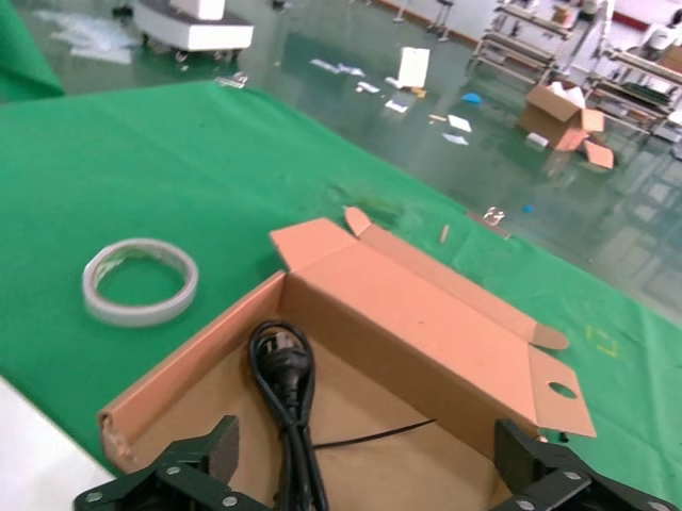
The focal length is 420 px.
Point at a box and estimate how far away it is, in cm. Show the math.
Pixel: (550, 116)
Edges: (525, 106), (586, 134)
Size in the image = sqrt((586 - 525)**2 + (134 - 106)**2) = 67 px
Real size ~ 58.1 cm
Distance = focal length * real size / size in the image = 420 * 58.1 / 67 = 364.2 cm
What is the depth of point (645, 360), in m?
0.51
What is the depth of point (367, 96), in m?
3.49
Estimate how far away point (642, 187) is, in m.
4.00
